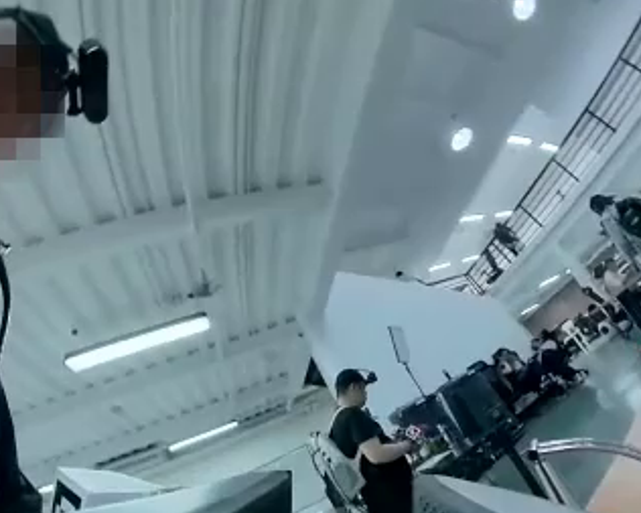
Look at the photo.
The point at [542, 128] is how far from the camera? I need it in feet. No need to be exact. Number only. 18
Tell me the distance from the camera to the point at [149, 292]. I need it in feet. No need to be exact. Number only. 8
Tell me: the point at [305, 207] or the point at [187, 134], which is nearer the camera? point at [187, 134]
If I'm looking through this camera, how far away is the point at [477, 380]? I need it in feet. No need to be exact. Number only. 11
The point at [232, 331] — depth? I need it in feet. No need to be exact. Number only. 11
